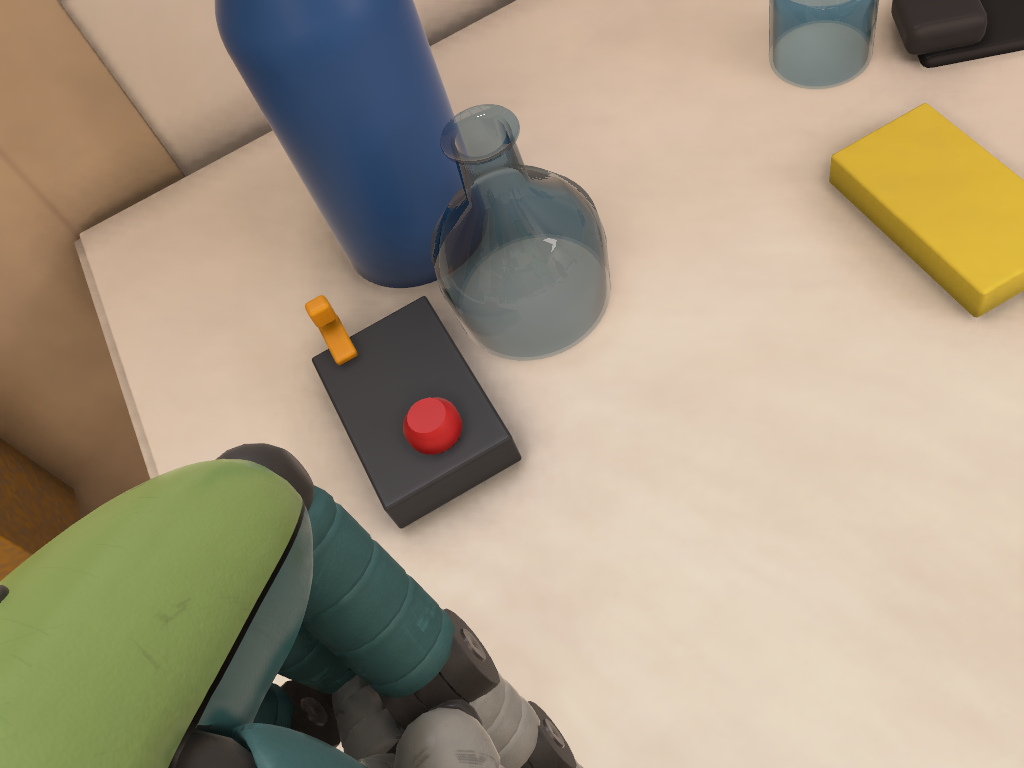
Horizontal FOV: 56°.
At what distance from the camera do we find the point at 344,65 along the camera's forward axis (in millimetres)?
481

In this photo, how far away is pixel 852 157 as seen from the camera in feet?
1.896

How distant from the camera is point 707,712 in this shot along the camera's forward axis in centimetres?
45.6

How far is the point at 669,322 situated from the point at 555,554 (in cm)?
15.8

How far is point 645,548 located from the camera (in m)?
0.504

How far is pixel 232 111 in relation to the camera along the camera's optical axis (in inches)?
28.89

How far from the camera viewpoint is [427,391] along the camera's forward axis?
1.806 feet

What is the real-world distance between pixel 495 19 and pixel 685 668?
1.710ft

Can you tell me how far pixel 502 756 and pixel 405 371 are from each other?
40.9cm

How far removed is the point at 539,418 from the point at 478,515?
0.223ft

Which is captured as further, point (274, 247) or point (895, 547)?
point (274, 247)

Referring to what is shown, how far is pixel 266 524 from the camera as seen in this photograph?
0.397 feet

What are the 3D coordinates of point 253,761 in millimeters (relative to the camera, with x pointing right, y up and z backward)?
(-26, -38, -96)

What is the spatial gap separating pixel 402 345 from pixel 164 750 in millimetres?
488

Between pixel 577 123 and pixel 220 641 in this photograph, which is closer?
pixel 220 641

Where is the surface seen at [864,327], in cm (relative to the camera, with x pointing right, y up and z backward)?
(20.0, 3.2, -54.3)

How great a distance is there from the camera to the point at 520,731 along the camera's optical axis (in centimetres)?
16.4

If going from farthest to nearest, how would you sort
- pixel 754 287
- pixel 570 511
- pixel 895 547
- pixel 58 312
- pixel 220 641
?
1. pixel 58 312
2. pixel 754 287
3. pixel 570 511
4. pixel 895 547
5. pixel 220 641

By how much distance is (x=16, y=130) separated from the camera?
662 millimetres

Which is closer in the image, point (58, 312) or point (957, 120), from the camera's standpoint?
point (957, 120)

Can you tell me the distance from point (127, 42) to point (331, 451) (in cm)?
32.6

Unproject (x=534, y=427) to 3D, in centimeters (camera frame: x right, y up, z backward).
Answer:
(1.3, -2.5, -55.7)

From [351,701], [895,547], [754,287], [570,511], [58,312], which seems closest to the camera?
[351,701]
